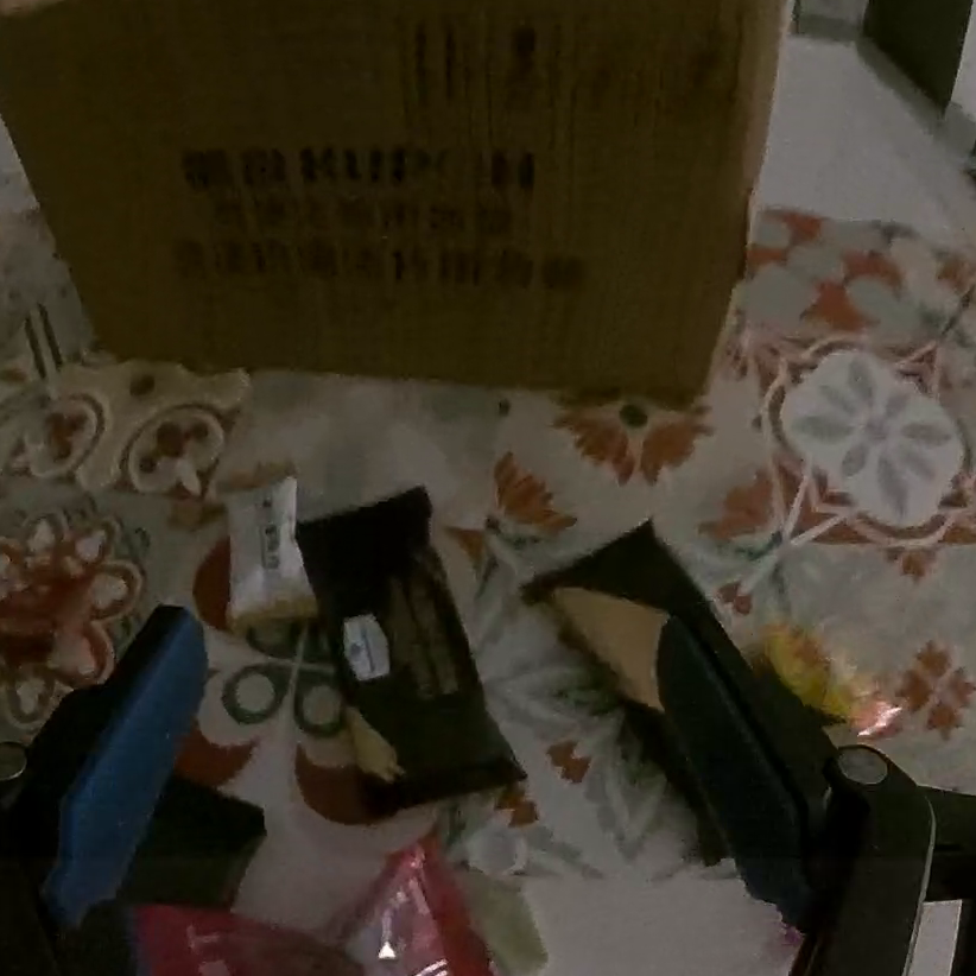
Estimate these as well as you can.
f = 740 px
A string stretched from the cardboard box near (436, 128) to the black cheese cracker packet near (423, 734) would measure 149 mm.
Measured across, the black cheese cracker packet near (423, 734) comes to 34 mm.
